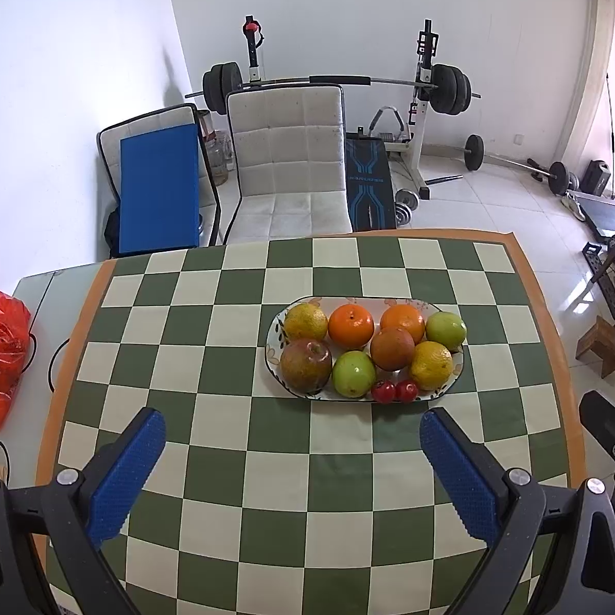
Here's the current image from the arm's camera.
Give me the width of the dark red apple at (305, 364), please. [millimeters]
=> 63 mm
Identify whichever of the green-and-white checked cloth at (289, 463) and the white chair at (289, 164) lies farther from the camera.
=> the white chair
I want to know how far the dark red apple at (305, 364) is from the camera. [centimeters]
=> 36.1 cm
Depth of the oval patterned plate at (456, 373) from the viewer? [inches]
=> 14.8 in
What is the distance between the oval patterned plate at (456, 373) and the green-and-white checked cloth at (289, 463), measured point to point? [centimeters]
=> 24.7 cm
